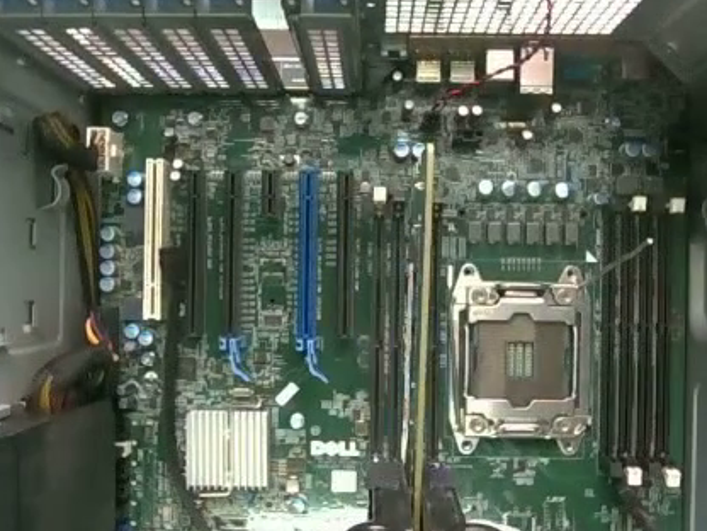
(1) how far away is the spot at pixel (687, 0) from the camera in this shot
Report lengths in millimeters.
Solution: 265 millimeters.
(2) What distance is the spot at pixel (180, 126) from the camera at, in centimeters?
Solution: 37 centimeters.
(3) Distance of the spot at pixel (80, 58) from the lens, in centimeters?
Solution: 32 centimeters.
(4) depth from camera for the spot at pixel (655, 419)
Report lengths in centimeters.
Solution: 36 centimeters.
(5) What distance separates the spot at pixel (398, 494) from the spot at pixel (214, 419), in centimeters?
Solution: 24 centimeters.
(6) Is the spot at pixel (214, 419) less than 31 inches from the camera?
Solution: Yes.
